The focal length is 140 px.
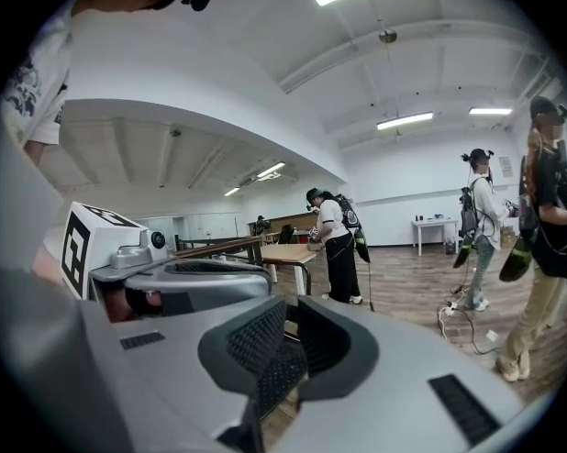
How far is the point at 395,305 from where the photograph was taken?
1.19m

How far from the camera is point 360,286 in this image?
1.86 meters

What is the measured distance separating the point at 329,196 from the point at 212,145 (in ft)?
12.07

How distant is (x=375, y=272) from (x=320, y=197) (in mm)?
1892

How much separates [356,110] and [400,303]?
383.8cm

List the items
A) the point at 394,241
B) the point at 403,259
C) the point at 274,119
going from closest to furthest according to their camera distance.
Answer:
the point at 274,119, the point at 403,259, the point at 394,241

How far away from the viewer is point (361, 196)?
3908 millimetres

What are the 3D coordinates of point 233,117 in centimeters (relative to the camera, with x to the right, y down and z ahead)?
(-50.2, -108.4, 111.5)

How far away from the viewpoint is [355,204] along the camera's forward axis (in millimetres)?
4106

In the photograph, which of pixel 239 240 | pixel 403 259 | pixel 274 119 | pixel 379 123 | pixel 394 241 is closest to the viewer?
pixel 239 240

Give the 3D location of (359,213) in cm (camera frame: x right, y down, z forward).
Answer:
(244.4, -43.3, 407.1)

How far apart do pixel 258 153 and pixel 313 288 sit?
4.09 meters

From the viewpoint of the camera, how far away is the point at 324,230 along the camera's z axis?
137.5 centimetres

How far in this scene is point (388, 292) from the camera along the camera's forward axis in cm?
148.4

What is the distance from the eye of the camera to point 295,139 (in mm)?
1930

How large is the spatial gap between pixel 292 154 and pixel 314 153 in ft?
2.24

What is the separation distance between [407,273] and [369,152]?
356.2 cm

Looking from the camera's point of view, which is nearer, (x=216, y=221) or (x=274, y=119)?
(x=274, y=119)

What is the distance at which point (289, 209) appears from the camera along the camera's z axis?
18.777 ft

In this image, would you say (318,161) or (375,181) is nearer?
(318,161)

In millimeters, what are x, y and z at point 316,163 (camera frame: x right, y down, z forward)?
(606, -1179, 2391)

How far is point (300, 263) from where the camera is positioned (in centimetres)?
89.2

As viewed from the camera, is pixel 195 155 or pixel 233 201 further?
pixel 233 201
